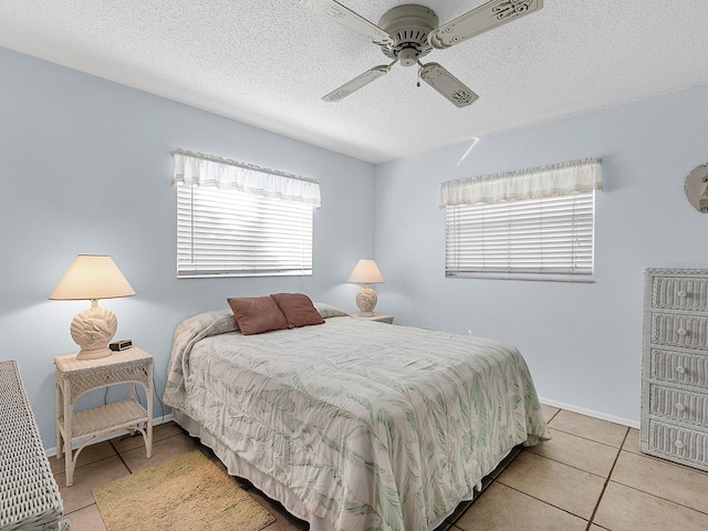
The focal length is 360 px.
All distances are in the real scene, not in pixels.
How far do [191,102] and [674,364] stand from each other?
13.1 feet

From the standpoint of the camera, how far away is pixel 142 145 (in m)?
2.78

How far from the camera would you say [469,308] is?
12.6 ft

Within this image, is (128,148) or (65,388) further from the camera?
(128,148)

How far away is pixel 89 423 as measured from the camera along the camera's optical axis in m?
2.26

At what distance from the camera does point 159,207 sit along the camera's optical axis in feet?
9.45

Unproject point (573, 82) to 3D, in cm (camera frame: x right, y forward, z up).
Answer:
(156, 259, 130)

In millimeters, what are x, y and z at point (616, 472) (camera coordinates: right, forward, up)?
(1620, 2246, -1279)

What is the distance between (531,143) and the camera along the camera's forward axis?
3418 mm

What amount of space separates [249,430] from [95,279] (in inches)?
52.7

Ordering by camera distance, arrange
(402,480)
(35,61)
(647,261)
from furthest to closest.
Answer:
(647,261)
(35,61)
(402,480)

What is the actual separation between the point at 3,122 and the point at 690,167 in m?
4.62

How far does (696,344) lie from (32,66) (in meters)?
4.59

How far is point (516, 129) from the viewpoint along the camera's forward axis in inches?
138

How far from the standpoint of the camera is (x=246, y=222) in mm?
3447

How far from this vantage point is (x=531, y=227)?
11.3ft

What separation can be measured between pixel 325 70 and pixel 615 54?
5.95 feet

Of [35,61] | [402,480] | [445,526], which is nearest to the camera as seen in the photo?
[402,480]

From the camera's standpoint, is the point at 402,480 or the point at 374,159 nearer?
the point at 402,480

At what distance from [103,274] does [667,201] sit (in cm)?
399

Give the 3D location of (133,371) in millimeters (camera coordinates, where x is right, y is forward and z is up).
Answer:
(-1489, 2457, -713)

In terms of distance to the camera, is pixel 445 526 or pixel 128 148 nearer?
pixel 445 526

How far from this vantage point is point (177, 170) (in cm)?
292
